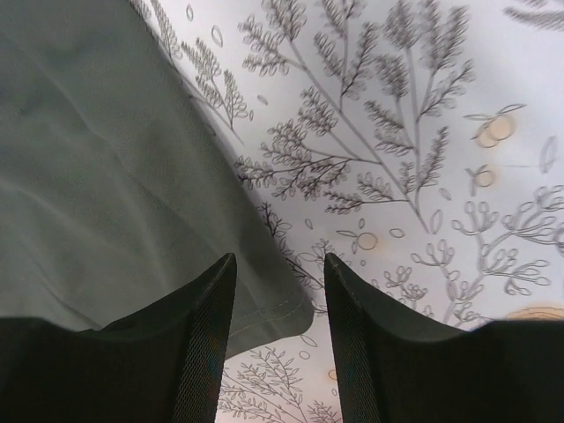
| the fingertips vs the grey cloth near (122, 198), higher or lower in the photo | lower |
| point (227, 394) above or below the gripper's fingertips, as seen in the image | below |
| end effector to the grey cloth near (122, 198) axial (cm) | 3.3 |
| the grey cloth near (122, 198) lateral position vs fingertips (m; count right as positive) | -0.077 |
